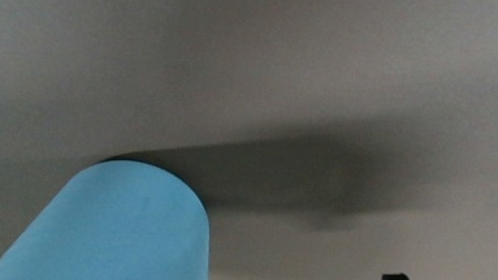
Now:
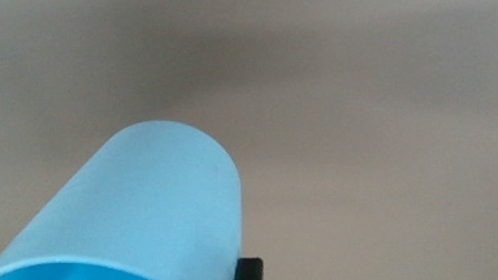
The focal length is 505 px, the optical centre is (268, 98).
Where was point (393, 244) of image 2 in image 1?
out of view
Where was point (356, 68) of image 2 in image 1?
[266, 268]
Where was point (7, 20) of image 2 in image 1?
out of view
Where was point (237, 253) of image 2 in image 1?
moved
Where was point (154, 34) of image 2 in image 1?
out of view
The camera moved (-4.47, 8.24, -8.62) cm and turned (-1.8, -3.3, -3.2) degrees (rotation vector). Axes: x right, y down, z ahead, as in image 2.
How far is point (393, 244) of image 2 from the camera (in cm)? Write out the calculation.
Same point in image 1: out of view, so can't triangulate
Depth ~ 37.2 cm
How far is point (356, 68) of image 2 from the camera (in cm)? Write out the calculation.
Same point in image 1: (266, 268)
Lens distortion: small
Corrected for the turn = (266, 268) rotated by (1.8, 3.3, 3.2) degrees = (286, 251)
Disparity in y = 251 - 68 = 183 px
Pixels from centre = 251 - 98 = 153 px
Depth = (focal length * move down - pixels from centre * move ahead) / disparity = (505 * 8.24 - 153 * (-8.62)) / 183 = (4161.2 - (-1318.86)) / 183 = 5480.06 / 183 = 29.9 cm
